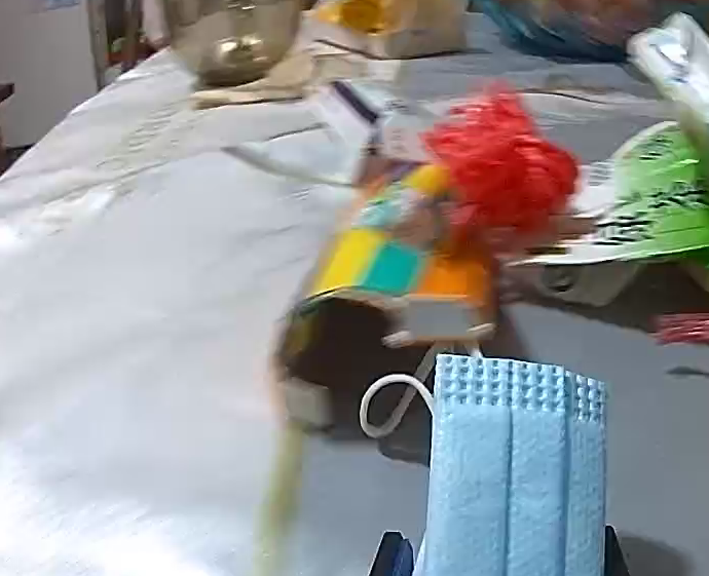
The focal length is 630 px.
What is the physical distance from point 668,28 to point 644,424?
0.411ft

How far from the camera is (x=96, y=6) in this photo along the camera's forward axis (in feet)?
6.814

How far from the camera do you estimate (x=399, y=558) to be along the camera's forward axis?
0.316 feet

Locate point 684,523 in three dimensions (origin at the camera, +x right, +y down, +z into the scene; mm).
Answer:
(78, 56, 128)

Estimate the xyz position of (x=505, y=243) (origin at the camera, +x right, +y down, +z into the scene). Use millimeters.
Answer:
(48, -15, 202)

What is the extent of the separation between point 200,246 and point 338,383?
105mm

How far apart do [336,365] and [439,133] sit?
100mm

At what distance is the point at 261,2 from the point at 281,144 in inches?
5.38

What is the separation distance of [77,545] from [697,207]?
205 mm

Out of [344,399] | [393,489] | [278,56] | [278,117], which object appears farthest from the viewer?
[278,56]

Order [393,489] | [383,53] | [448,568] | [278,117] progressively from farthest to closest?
[383,53] > [278,117] > [393,489] > [448,568]

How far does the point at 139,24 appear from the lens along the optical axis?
198.6 cm

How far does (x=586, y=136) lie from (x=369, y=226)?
0.221 m

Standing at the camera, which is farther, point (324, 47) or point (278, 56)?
point (324, 47)

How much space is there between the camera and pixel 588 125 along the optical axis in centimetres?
34.9

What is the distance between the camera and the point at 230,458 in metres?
0.155

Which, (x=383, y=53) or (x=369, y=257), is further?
(x=383, y=53)

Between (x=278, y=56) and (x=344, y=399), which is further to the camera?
(x=278, y=56)

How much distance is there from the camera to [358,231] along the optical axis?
165 mm

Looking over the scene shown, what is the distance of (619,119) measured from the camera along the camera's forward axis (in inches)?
14.35

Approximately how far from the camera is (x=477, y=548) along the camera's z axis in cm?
9.0

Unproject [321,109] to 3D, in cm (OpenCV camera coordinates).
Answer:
(-2.0, -9.1, 31.5)

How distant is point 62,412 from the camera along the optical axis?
0.171 meters
